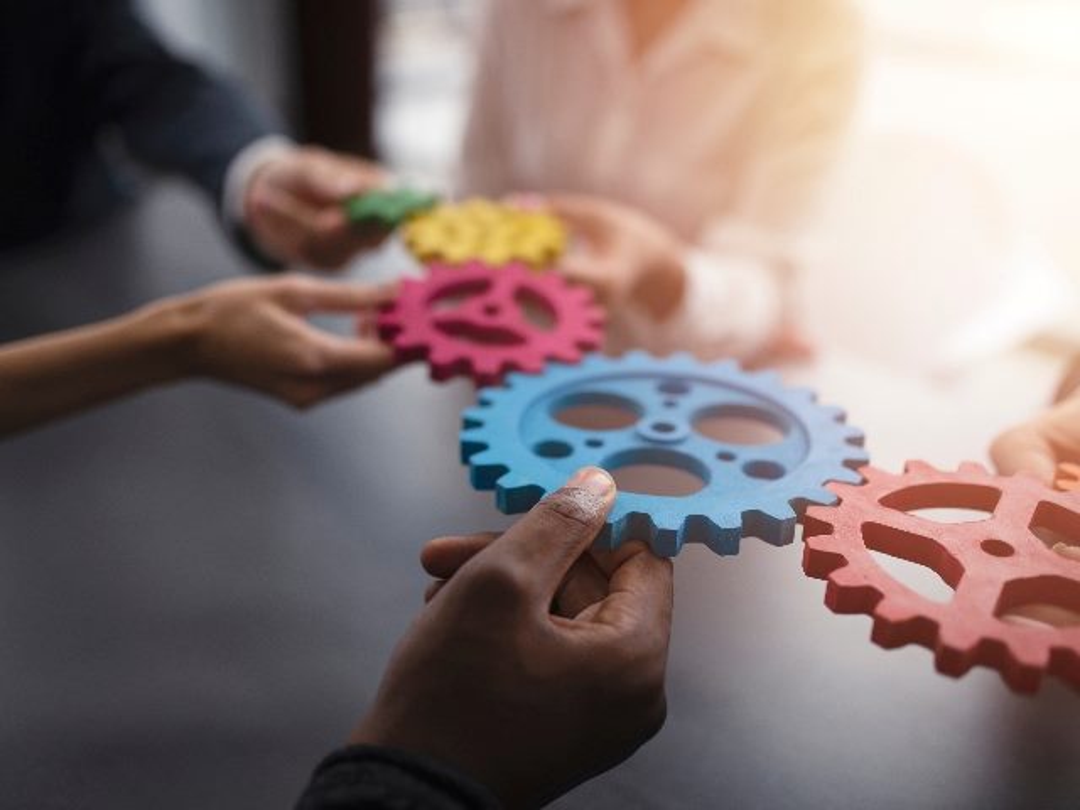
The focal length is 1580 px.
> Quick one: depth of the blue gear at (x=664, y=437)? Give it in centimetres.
about 66.1 centimetres
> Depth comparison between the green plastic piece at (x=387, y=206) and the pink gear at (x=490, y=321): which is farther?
the green plastic piece
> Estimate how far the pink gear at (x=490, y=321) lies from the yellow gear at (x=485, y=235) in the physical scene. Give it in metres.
about 0.128 metres
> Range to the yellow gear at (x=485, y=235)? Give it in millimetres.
about 860 millimetres
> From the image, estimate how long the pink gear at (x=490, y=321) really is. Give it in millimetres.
about 107 millimetres
